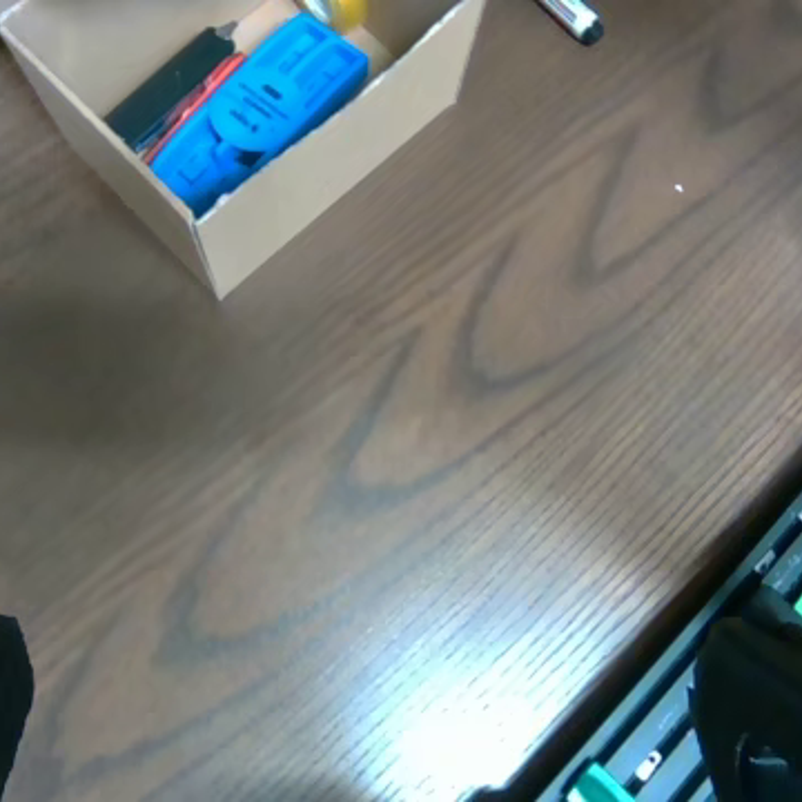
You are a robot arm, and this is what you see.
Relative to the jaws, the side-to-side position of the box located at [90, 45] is 0.139 m to the left.
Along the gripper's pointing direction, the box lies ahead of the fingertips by 0.349 m.
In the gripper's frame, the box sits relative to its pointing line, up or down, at 0.074 m up.
